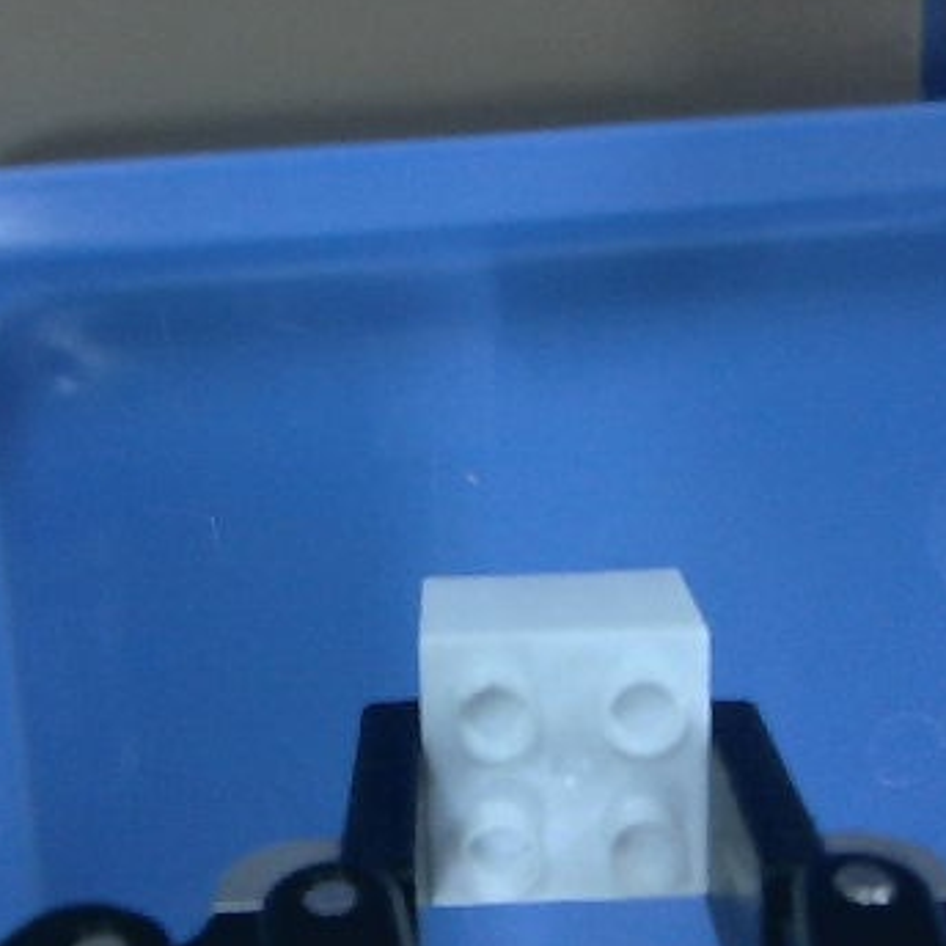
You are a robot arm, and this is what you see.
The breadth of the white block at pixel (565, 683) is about 3 centimeters.
